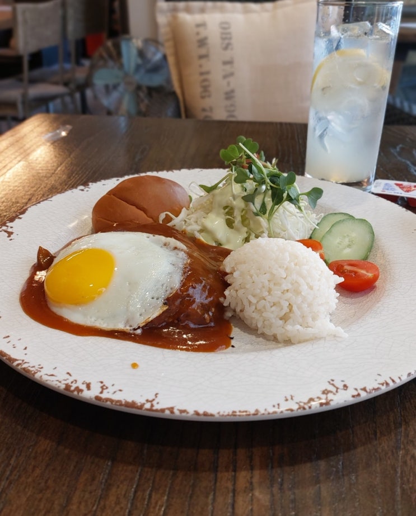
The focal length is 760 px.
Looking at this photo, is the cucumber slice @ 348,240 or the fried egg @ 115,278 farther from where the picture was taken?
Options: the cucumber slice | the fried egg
the cucumber slice
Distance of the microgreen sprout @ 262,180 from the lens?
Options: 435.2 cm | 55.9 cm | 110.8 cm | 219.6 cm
55.9 cm
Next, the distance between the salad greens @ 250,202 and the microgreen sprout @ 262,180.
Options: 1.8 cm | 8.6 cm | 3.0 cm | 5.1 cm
1.8 cm
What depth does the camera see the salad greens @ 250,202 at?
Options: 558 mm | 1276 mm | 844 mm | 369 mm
558 mm
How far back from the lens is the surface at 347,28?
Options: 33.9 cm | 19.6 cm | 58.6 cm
58.6 cm
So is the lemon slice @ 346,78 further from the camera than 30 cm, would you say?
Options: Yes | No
Yes
